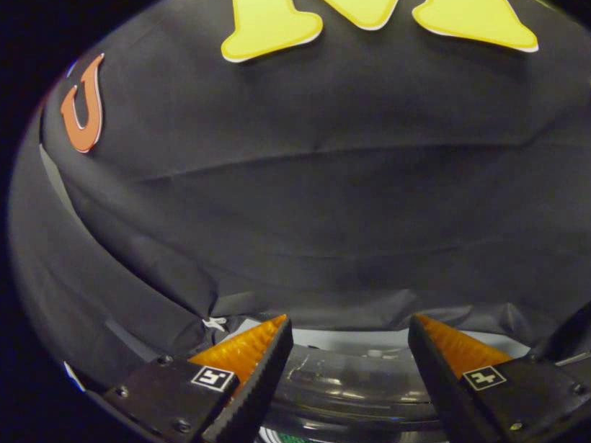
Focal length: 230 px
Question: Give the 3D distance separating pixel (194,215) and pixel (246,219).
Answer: about 14.0 cm

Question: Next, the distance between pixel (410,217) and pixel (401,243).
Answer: about 8.3 cm

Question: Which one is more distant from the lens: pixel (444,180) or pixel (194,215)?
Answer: pixel (194,215)

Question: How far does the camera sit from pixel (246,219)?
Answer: about 47.2 cm

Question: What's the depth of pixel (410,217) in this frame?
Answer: about 36.9 cm

